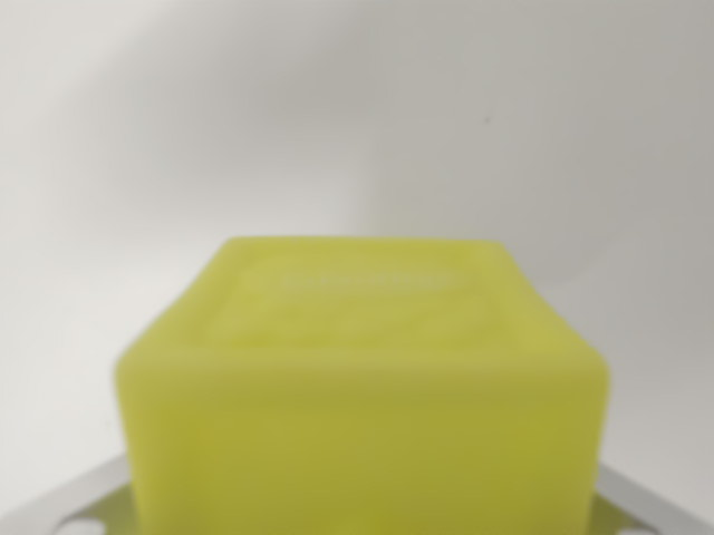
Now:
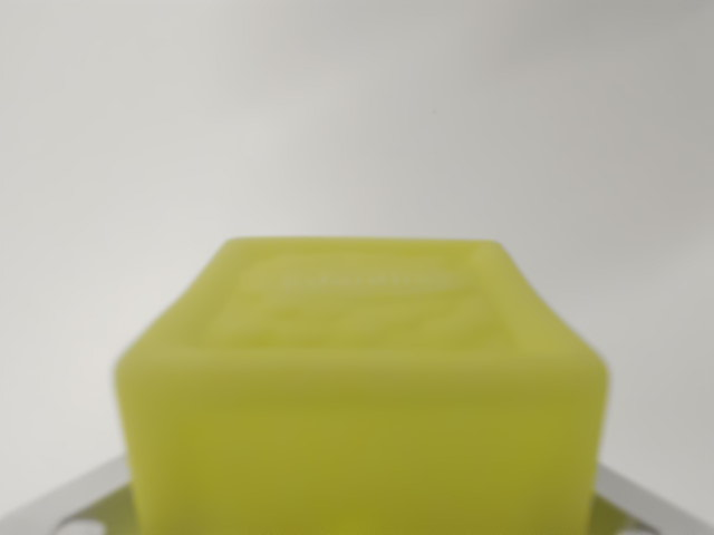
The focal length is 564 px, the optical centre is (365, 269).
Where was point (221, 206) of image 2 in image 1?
[95, 296]
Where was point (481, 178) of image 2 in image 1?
[576, 246]
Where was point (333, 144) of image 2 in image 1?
[299, 184]
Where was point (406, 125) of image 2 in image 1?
[438, 148]
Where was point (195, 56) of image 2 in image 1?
[28, 16]
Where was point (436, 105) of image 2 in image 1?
[496, 110]
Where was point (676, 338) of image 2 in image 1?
out of view
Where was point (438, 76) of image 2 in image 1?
[503, 54]
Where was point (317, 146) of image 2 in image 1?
[269, 188]
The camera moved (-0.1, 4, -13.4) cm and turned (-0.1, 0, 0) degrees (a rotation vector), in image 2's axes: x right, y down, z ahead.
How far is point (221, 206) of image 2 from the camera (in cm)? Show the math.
In image 1: (95, 296)
Lens distortion: small
Without the rotation = (95, 296) rotated by (0.1, 0, 0) degrees = (95, 295)
Shift in x = 95 - 221 = -126 px
Pixels from centre = 95 - 365 = -270 px
Depth = (focal length × move right - pixels from centre × move ahead) / shift = (564 × (-0.1) - (-270) × (-13.4)) / (-126) = (-56.4 - 3618) / (-126) = -3674.4 / (-126) = 29.2 cm
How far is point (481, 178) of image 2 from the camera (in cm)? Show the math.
In image 1: (576, 246)
Lens distortion: small
Without the rotation = (576, 246) rotated by (0.1, 0, 0) degrees = (576, 245)
Shift in x = 576 - 481 = 95 px
Pixels from centre = 576 - 365 = 211 px
Depth = (focal length × move right - pixels from centre × move ahead) / shift = (564 × (-0.1) - 211 × (-13.4)) / 95 = (-56.4 - (-2827.4)) / 95 = 2771 / 95 = 29.2 cm
